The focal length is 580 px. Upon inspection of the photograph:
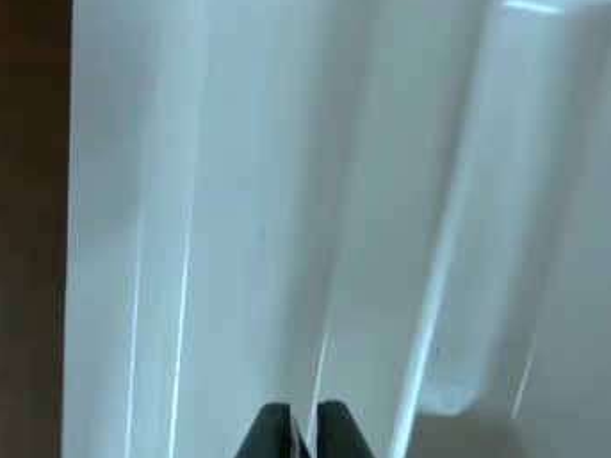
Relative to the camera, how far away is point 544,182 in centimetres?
19.8

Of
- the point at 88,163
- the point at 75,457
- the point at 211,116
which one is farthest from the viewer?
the point at 211,116

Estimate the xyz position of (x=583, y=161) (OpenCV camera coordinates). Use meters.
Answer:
(0.094, -0.023, 0.193)

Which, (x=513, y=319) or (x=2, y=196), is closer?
(x=2, y=196)

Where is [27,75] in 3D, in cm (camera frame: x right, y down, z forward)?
(-7.9, -4.4, 16.5)

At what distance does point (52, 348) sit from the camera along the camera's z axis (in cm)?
19.1

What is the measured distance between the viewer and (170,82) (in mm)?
167

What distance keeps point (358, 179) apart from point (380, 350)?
0.063 m

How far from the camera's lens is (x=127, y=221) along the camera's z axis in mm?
139

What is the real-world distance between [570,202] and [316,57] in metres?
0.101

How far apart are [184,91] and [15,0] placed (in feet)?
0.168

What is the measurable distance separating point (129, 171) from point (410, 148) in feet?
0.293

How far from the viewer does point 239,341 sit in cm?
20.0

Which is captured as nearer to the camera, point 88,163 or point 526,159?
point 88,163

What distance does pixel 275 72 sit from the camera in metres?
0.175

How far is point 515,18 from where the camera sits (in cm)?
17.8

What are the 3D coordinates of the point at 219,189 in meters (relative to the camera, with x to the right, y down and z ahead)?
(-0.027, -0.012, 0.183)

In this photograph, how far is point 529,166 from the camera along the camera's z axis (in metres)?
0.196

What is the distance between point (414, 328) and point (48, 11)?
15.2cm

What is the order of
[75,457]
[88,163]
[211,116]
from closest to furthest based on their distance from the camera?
[88,163] → [75,457] → [211,116]

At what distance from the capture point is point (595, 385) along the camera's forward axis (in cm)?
19.3

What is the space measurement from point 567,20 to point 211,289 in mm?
142

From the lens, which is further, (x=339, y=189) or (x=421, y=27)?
(x=339, y=189)
